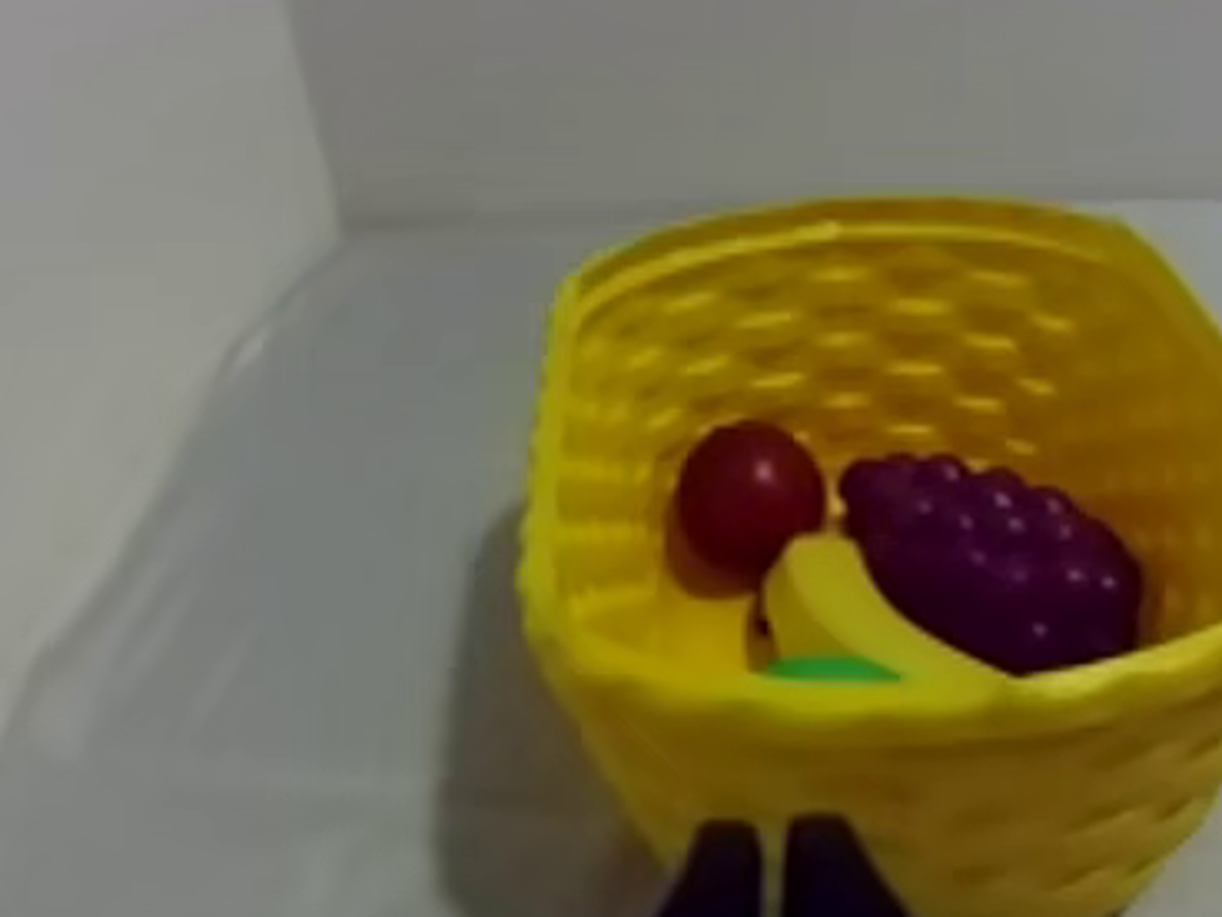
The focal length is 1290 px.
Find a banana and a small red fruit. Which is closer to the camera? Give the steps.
Banana: at (848, 612), depth ~ 36.3 cm
Small red fruit: at (748, 493), depth ~ 41.5 cm
Comparison: 36.3 < 41.5
Answer: banana
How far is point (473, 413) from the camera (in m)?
0.557
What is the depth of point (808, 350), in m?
0.442
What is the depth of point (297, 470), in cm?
54.6
